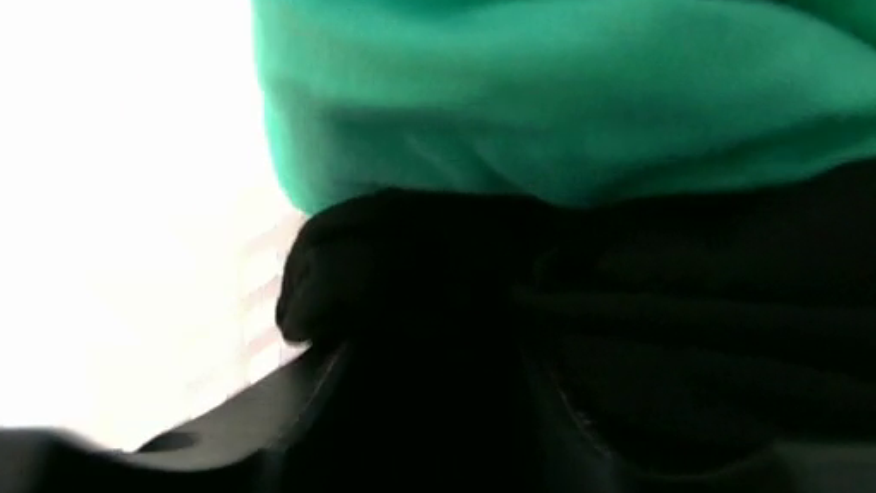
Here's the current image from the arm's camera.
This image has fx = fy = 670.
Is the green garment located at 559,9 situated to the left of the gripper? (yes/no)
no
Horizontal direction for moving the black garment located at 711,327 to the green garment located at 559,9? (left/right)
left
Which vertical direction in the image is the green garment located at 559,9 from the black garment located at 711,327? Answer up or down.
up
